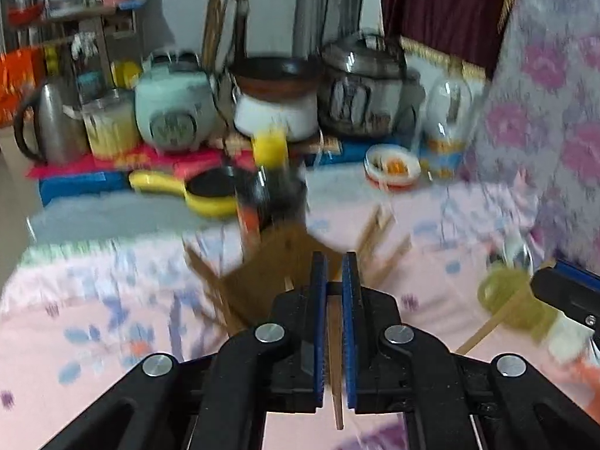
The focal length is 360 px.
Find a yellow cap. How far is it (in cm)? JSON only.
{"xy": [268, 145], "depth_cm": 34.1}
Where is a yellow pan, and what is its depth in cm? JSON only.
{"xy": [207, 192], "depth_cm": 66.7}
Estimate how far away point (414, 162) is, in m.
0.774
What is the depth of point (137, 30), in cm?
178.0
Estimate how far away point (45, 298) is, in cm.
40.5
